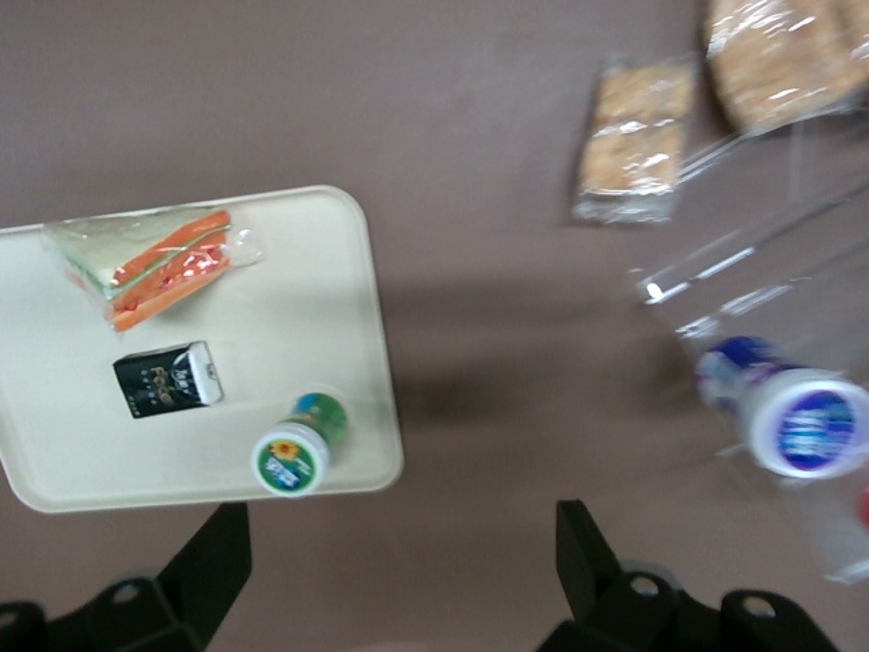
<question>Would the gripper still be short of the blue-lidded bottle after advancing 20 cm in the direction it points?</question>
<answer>No.</answer>
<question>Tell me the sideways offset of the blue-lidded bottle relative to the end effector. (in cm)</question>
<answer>18.8 cm to the right.</answer>
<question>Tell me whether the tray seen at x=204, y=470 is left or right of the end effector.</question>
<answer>Left.</answer>
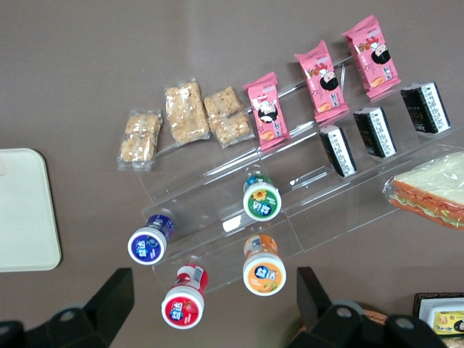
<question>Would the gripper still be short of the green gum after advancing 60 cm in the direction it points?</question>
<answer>No.</answer>
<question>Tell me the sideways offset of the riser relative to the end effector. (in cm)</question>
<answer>6.4 cm to the right.</answer>
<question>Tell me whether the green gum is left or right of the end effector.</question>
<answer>Right.</answer>
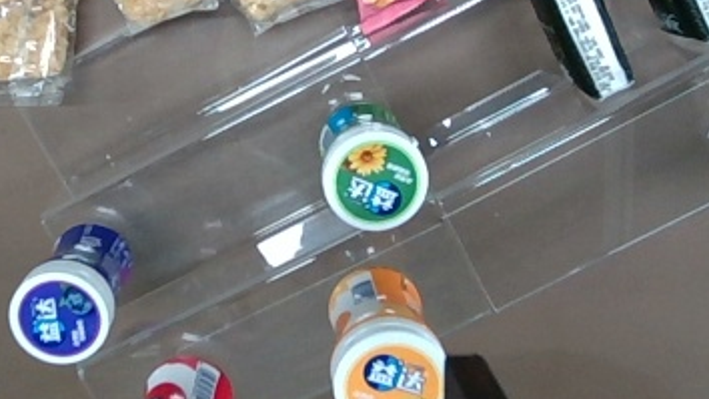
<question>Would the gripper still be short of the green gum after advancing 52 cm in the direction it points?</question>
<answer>No.</answer>
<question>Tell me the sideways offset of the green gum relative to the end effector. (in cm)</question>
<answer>6.2 cm to the right.</answer>
